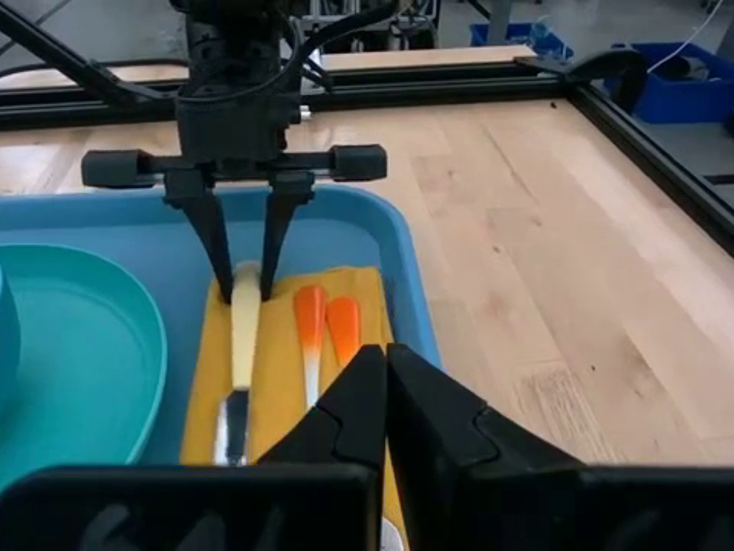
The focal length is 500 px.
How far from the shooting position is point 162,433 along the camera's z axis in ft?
0.843

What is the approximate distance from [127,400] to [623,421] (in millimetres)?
270

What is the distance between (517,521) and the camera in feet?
0.149

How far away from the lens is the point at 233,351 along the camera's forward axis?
0.290m

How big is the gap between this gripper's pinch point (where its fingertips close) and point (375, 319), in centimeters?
20.4

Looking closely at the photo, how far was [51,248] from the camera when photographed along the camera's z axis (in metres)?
0.311

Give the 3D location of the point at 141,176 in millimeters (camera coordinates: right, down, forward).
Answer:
(-141, -62, 299)

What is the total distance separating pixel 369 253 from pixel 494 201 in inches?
5.08

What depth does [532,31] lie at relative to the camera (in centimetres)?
278.6

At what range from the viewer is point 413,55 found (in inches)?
26.13

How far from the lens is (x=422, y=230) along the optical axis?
1.300 feet

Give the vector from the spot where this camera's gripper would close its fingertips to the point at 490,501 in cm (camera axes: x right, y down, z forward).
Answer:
(1.0, 0.4, -5.8)

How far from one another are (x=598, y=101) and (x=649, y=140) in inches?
3.47

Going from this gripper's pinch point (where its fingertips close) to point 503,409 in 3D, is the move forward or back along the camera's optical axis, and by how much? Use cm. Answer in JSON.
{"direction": "forward", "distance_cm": 16.8}

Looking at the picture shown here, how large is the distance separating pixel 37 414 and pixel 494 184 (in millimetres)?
383

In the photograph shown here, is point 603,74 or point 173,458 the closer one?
point 173,458

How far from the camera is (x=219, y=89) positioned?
26.6 centimetres

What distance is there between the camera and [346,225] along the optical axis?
1.283 ft

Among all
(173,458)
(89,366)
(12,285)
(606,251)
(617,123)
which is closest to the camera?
(173,458)

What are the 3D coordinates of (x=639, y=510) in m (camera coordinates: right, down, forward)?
(0.019, 0.017, 0.036)

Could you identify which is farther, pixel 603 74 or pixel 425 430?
pixel 603 74

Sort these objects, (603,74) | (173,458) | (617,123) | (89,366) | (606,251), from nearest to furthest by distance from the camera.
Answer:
(173,458), (89,366), (606,251), (617,123), (603,74)

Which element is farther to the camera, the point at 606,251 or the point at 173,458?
the point at 606,251

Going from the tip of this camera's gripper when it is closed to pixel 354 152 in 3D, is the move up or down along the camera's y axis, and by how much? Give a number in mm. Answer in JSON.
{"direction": "up", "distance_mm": 96}

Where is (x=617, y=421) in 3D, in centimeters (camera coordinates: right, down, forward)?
(13.4, 7.9, 27.3)

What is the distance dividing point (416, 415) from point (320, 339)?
0.749 ft

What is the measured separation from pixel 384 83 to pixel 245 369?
41.4 centimetres
